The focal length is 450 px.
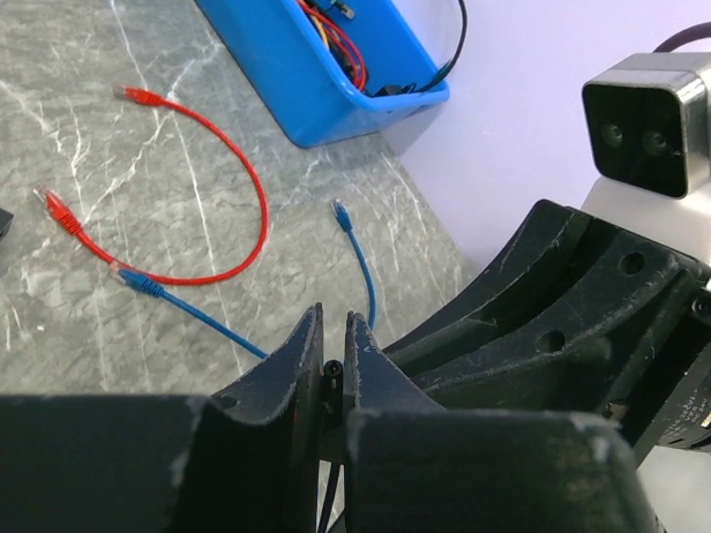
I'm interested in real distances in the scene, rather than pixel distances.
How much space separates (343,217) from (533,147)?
1.097 feet

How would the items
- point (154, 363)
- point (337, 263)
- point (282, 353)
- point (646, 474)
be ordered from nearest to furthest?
point (282, 353) → point (154, 363) → point (337, 263) → point (646, 474)

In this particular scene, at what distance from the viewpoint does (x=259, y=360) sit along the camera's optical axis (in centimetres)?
40.5

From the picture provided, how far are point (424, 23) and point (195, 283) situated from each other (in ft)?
1.854

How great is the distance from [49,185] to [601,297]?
386 mm

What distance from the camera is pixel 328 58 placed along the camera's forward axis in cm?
48.4

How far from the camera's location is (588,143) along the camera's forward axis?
65.2 centimetres

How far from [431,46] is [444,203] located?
10.02 inches

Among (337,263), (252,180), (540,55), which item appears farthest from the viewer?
(540,55)

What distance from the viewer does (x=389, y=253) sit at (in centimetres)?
62.1

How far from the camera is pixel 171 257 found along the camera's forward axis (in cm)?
39.2

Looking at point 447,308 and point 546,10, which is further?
point 546,10

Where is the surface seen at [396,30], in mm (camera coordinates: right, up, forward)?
(65, 377, 717)

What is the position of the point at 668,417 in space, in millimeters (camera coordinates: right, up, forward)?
(100, -48, 143)

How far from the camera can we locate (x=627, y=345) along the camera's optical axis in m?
0.137

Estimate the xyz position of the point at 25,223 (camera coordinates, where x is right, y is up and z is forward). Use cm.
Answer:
(-24.0, 3.1, 32.6)

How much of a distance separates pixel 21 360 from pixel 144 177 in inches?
7.48

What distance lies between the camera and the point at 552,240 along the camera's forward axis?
0.161 m

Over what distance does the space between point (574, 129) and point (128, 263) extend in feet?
2.013

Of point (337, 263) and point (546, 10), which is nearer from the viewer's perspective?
point (337, 263)

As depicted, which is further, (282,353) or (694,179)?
(694,179)

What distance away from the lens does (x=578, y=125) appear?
2.134 ft

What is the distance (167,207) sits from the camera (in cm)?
41.4
